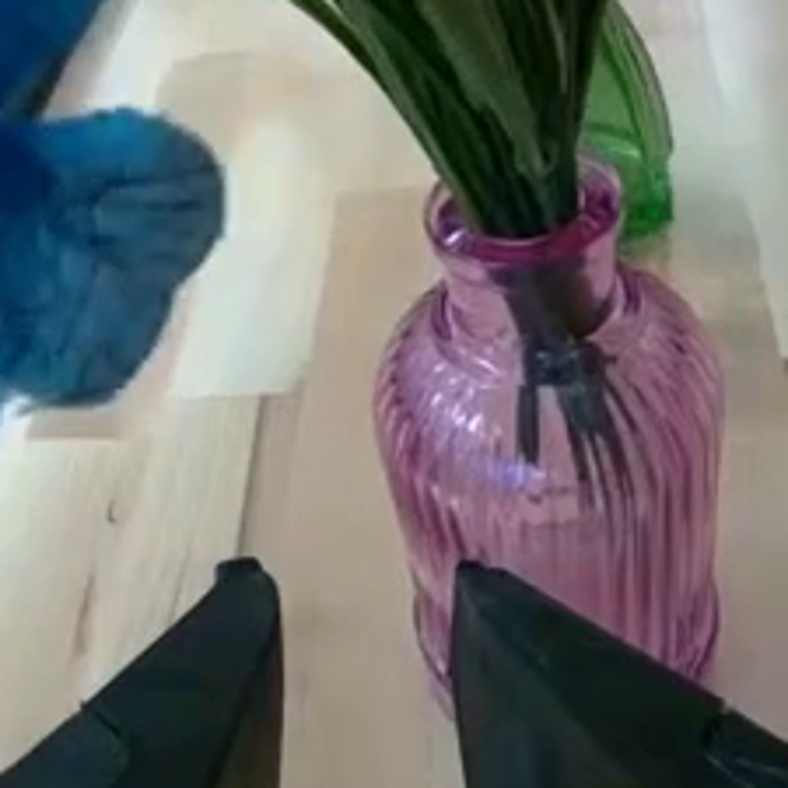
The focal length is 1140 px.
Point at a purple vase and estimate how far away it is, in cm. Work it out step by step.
Location: (551, 439)
Edges: (376, 432), (722, 418)
Apparent size = sqrt((722 - 376)**2 + (432 - 418)**2) = 346 px
Real size ~ 6.0 cm
Distance from the camera = focal length * real size / apparent size = 1140 * 6.0 / 346 = 19.8 cm
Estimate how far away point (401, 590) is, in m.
0.280
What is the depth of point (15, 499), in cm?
33.3
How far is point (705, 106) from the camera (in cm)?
38.4
